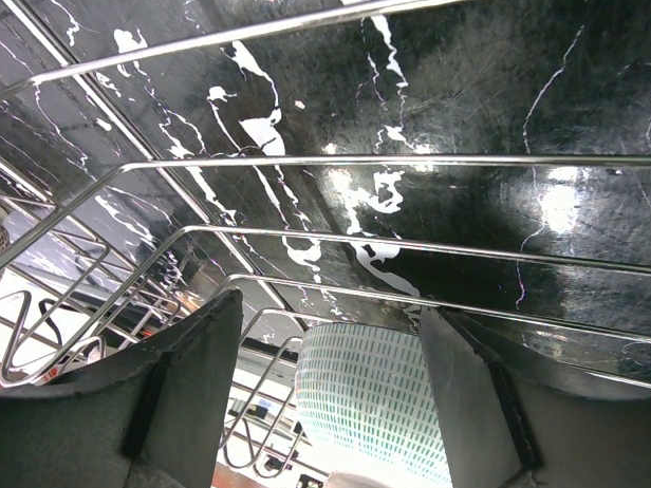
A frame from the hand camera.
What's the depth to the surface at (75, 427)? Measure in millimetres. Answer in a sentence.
The surface at (75, 427) has a depth from the camera of 55 millimetres.
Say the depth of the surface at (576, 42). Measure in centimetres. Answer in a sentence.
The depth of the surface at (576, 42) is 8 centimetres.
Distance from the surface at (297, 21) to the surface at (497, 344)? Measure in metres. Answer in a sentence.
The distance from the surface at (497, 344) to the surface at (297, 21) is 0.09 metres.
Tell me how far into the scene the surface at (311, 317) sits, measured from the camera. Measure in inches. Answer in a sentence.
The surface at (311, 317) sits 10 inches from the camera.
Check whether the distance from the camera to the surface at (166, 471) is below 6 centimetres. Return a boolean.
false
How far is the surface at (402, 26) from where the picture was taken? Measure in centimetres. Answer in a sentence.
The surface at (402, 26) lies at roughly 9 centimetres from the camera.
